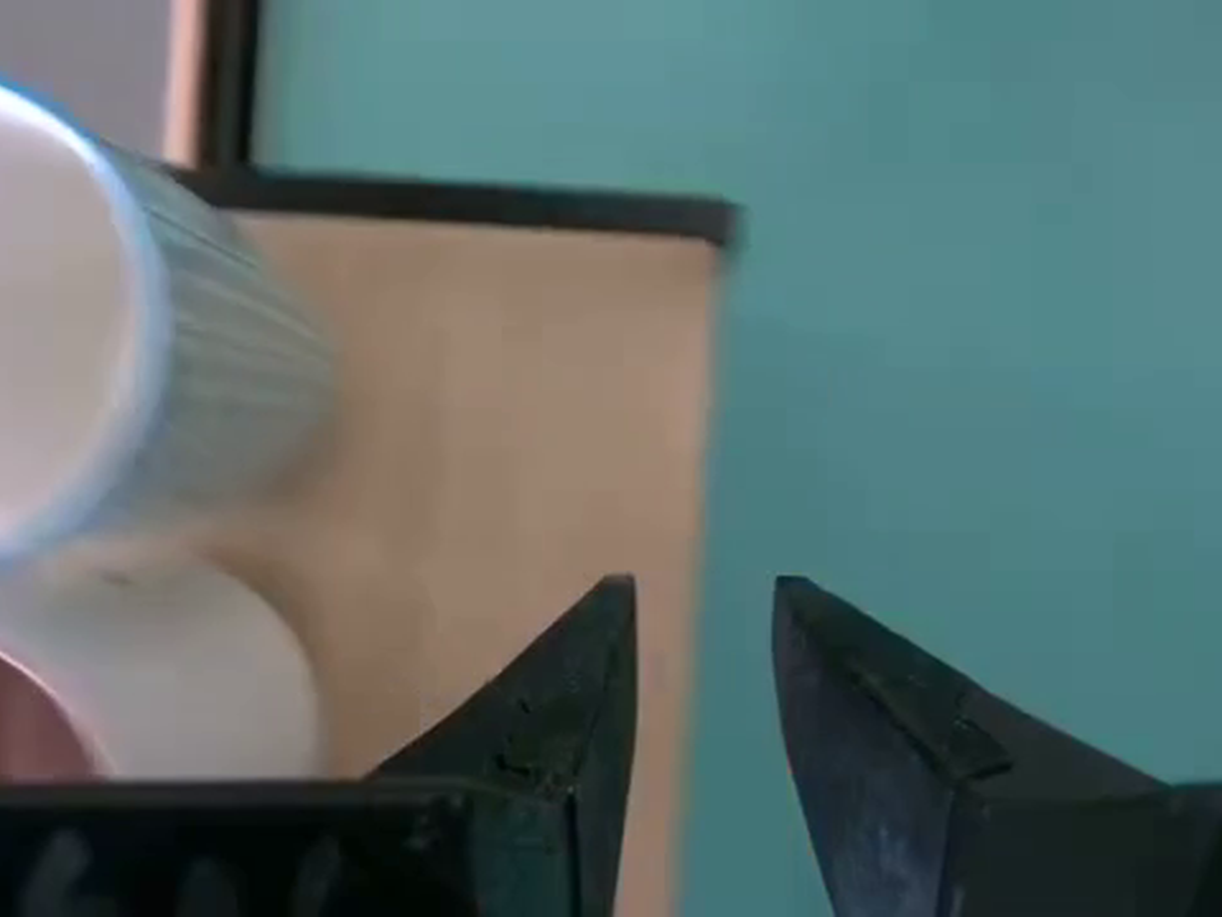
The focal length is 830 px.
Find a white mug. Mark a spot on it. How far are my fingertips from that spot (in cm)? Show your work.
Where the fingertips would meet: at (707, 611), depth ≈ 11.0 cm
White mug: at (72, 365), depth ≈ 13.2 cm
Ahead = object depth - fingertip depth = 13.2 - 11.0 = 2.2 cm
Right of the fingertips ≈ -10.0 cm
Down from the fingertips ≈ -3.5 cm
Distance = sqrt(ahead^2 + right^2 + down^2) = sqrt(2.2^2 + (-10.0)^2 + (-3.5)^2) = 10.8 cm
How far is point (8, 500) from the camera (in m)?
0.132
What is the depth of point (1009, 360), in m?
0.373
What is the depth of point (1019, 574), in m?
0.374
